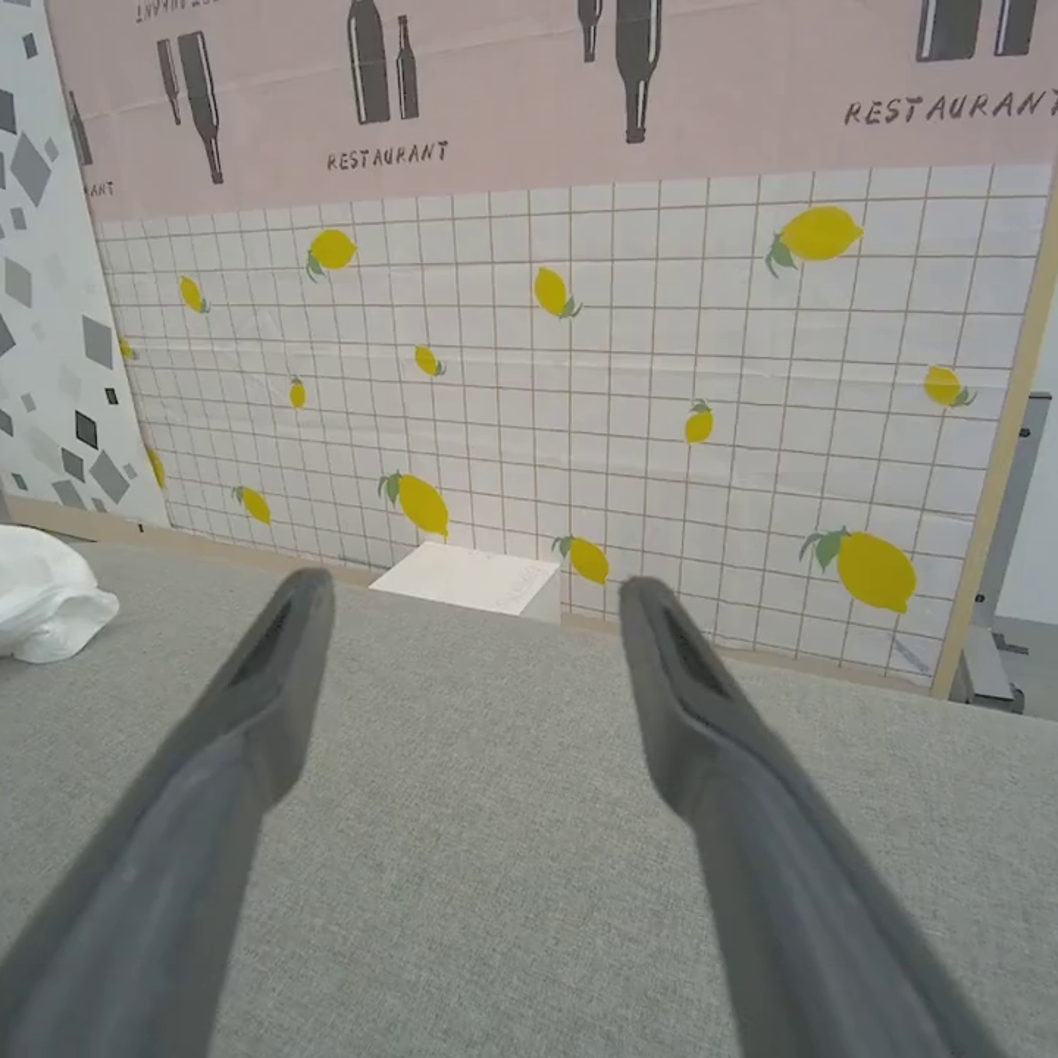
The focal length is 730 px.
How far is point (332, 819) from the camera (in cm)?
30.6
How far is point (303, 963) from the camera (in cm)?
24.7
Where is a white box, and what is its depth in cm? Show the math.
Pixel: (453, 575)
Edges: (397, 563), (559, 594)
Size in the image = √((559 − 397)² + (594 − 563)²) = 165 px
Actual size ≈ 23.8 cm
Distance from the camera = focal length × actual size / size in the image = 730 × 23.8 / 165 = 105.3 cm
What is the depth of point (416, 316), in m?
0.973
